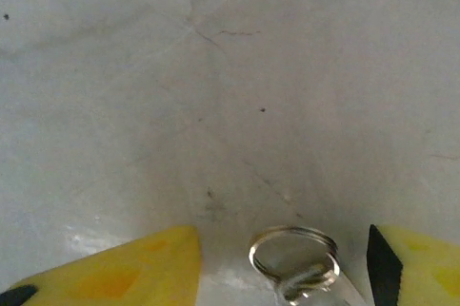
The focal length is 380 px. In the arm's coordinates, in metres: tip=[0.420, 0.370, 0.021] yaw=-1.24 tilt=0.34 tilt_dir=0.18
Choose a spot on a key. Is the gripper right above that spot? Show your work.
Key: at (306, 293)
Where the gripper would land: (284, 241)
Error right in the image ≈ 0.005 m
Error up in the image ≈ -0.016 m
Image right, in the arm's axes = (cos(yaw), sin(yaw)) = (cos(-1.24), sin(-1.24)) = (0.325, -0.946)
Image up, in the arm's axes = (-sin(yaw), cos(yaw)) = (0.946, 0.325)
Move = error right × image right + error up × image up = 0.005 × (0.325, -0.946) + (-0.016) × (0.946, 0.325) = (-0.014, -0.010) m
Target = tip + move = (0.420, 0.370) + (-0.014, -0.010) = (0.406, 0.360) m
Length of the move = √((-0.014)² + (-0.010)²) = 0.017 m
Lined up (within 0.02 m)? 0.017 < 0.02, so yes
